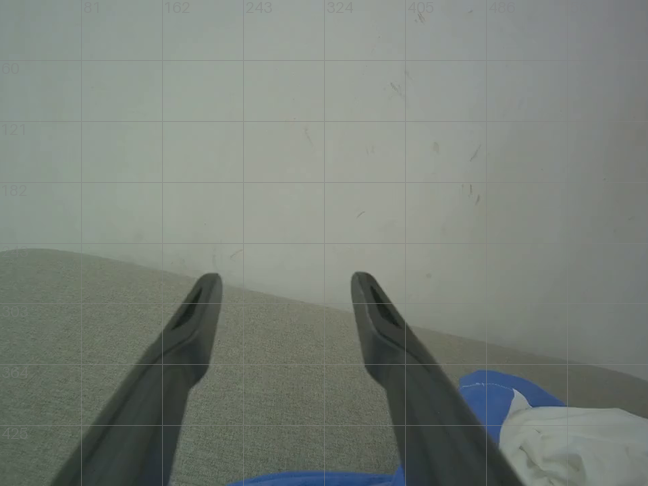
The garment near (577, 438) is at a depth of 271 mm.
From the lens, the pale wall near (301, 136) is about 511 mm away.
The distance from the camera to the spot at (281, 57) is 468 mm.
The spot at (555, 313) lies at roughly 640 mm from the camera.
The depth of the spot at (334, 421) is 285 mm.
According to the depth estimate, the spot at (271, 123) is 502 mm from the camera.
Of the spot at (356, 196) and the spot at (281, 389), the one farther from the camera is the spot at (356, 196).
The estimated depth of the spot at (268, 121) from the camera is 501 mm.
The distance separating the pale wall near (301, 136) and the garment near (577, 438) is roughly 465 mm.
